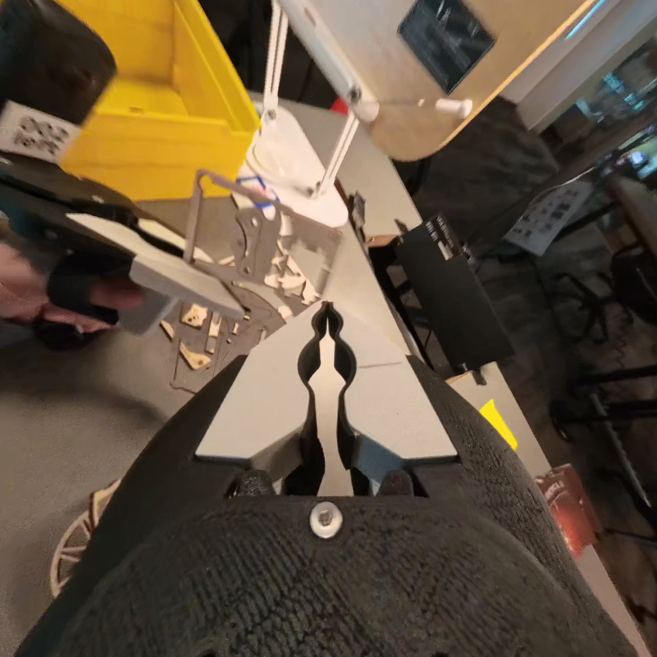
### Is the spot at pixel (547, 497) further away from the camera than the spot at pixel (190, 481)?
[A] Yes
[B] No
A

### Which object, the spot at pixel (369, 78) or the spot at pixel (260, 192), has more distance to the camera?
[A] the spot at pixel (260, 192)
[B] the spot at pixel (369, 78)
A

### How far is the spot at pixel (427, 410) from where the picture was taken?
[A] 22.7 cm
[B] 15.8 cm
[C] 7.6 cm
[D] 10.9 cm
C

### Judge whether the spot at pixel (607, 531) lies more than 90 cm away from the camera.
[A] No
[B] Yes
B

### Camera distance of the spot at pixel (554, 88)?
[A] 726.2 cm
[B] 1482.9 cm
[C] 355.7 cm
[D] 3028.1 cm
C

